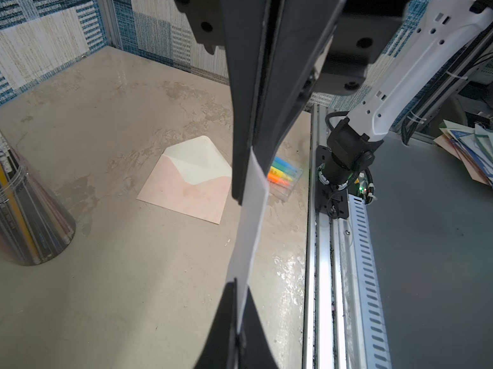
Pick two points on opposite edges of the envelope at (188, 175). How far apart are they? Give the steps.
Physical span ≈ 18.0 cm
Opposite edges: (177, 212), (201, 135)
Apparent span = √((201 - 177)² + (212 - 135)²) = 81 px
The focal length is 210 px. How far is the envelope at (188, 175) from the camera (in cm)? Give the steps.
Depth = focal length × physical span / apparent span = 210 × 18.0 / 81 = 46.7 cm
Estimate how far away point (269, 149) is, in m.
0.089
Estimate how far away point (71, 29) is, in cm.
60.9
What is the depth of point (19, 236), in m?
0.262
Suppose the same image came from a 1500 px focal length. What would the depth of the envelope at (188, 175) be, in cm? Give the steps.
Depth = focal length × physical span / apparent span = 1500 × 18.0 / 81 = 333.3 cm
